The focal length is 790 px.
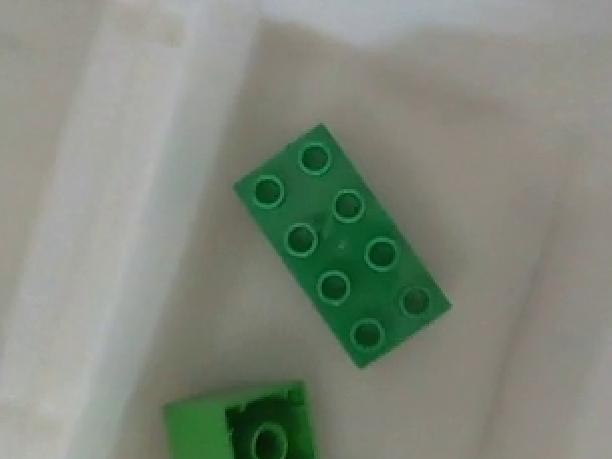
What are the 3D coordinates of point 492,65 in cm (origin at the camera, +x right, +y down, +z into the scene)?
(5.0, -4.4, 21.3)

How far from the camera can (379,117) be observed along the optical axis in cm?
24.0

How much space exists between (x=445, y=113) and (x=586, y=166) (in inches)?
1.72

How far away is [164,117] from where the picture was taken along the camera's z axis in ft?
0.558

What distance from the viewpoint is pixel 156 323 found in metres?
0.210

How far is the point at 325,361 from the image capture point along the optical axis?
24.0 centimetres

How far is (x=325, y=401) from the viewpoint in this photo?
0.787 feet

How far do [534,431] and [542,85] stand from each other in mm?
91

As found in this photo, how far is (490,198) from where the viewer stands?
238 millimetres

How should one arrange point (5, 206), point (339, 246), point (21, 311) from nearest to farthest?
point (21, 311)
point (339, 246)
point (5, 206)

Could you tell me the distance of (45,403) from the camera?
0.548 feet

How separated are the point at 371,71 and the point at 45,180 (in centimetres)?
10.7

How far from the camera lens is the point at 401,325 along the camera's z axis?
0.731ft

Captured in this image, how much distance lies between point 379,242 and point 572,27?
0.077 meters

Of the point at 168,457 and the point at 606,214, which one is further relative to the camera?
the point at 168,457

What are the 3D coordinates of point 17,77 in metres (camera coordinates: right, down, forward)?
(-0.091, -0.048, 0.250)

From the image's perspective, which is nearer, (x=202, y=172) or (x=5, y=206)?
(x=202, y=172)

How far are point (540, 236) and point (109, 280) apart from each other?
132mm

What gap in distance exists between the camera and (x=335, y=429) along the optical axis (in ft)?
0.786

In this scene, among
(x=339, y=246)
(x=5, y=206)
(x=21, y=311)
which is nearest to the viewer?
(x=21, y=311)

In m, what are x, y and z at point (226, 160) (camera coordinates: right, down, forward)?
(-0.024, -0.021, 0.242)

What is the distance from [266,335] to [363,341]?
3.3 centimetres
